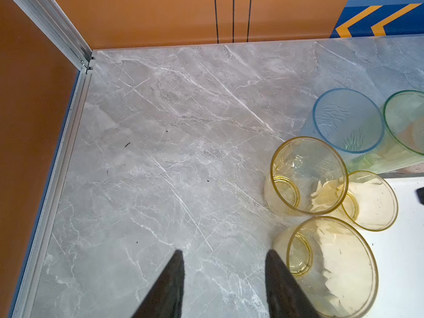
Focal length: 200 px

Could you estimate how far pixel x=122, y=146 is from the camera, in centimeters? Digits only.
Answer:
40.5
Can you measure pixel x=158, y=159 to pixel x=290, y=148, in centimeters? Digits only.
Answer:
24.9
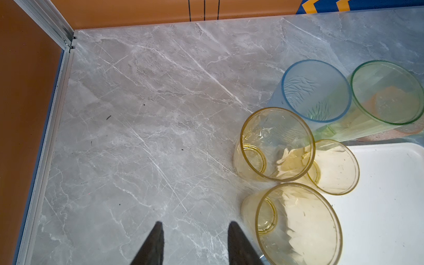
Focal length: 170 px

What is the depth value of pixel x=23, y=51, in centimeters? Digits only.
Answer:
33.9
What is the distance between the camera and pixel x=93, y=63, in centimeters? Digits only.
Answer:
39.3
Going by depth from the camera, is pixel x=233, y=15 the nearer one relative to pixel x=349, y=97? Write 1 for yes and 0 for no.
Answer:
0
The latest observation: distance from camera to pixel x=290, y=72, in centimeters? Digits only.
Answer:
24.0
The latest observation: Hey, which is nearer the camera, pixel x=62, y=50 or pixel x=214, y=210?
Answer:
pixel x=214, y=210
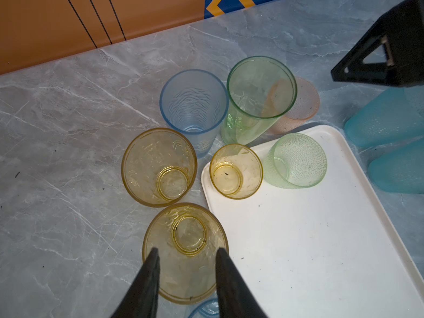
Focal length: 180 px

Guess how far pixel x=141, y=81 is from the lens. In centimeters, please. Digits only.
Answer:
37.4
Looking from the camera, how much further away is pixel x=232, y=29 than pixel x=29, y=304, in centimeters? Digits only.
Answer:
16.9
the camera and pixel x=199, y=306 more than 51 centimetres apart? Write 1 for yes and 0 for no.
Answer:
0
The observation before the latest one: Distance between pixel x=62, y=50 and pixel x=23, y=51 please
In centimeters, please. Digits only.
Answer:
11.9
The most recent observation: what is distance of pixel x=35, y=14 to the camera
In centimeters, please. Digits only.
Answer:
30.5
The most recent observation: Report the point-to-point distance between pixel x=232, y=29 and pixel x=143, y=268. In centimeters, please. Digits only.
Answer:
48.4
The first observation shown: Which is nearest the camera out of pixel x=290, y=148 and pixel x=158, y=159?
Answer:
pixel x=290, y=148
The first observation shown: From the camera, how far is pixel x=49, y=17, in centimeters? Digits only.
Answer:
41.6
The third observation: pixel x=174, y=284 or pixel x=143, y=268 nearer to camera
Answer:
pixel x=143, y=268
